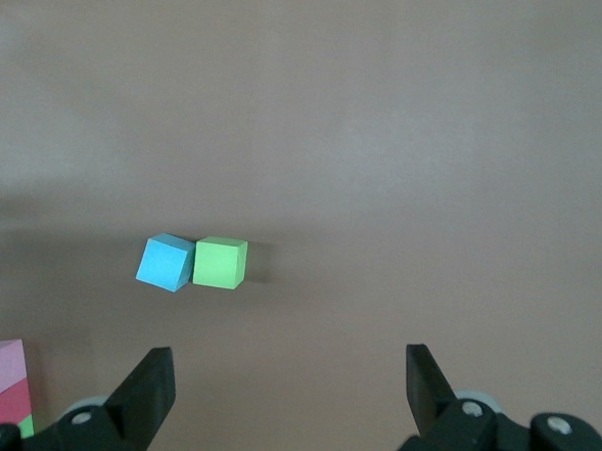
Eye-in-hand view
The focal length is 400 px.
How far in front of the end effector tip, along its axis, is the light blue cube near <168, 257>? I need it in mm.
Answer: The light blue cube near <168, 257>: 385 millimetres.
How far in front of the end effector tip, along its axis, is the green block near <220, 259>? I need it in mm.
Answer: The green block near <220, 259>: 381 millimetres.
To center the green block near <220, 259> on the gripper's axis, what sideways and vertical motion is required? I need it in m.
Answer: The in-plane displacement from the gripper axis to the green block near <220, 259> amounts to 0.119 metres to the left and 0.057 metres down.
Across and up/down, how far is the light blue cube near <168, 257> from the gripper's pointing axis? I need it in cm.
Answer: Move the gripper 19.3 centimetres to the left and 5.5 centimetres down.
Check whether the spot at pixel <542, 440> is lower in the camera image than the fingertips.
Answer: Yes.
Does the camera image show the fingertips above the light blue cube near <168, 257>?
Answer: No.
